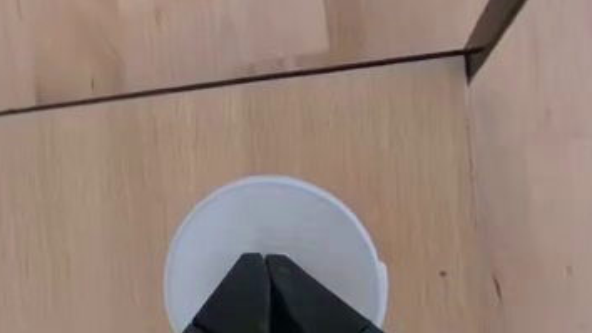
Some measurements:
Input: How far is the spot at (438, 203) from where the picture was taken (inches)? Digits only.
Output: 8
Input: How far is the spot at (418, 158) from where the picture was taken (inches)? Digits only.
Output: 8
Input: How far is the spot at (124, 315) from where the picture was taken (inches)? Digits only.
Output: 7
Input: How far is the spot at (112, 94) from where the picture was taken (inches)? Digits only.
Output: 9
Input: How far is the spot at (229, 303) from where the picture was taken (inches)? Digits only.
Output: 3
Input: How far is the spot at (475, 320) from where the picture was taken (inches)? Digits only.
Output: 8
